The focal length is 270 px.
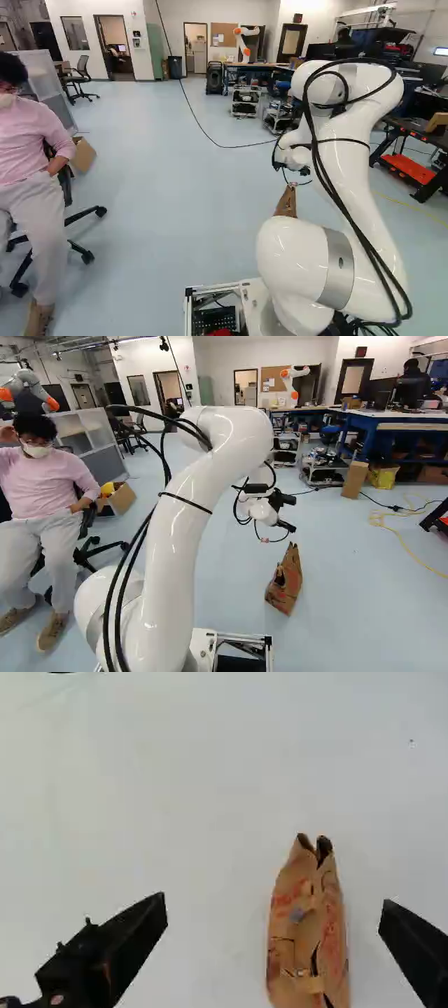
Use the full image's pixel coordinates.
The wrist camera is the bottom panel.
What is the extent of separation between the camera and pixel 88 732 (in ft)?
3.630

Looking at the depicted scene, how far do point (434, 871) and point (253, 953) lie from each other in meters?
0.575

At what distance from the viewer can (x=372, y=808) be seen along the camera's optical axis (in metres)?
0.813

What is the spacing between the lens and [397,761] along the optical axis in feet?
2.843

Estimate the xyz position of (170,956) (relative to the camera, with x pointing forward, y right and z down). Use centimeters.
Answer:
(74.8, -13.6, 30.6)

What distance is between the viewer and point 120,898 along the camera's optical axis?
0.833 m

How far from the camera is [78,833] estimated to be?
937 mm

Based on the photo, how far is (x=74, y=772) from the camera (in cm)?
103.8

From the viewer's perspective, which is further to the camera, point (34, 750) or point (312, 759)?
point (34, 750)

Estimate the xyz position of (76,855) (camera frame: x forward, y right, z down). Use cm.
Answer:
(90.9, -43.8, 4.8)

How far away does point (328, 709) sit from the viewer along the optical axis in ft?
3.286

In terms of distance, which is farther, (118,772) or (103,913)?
(118,772)

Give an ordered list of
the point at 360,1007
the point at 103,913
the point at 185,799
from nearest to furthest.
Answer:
1. the point at 360,1007
2. the point at 103,913
3. the point at 185,799

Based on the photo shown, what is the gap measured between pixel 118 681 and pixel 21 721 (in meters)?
0.390

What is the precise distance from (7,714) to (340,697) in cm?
129.5

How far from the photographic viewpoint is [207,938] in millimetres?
749

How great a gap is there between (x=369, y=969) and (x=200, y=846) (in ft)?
1.908

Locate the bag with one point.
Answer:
[310,958]
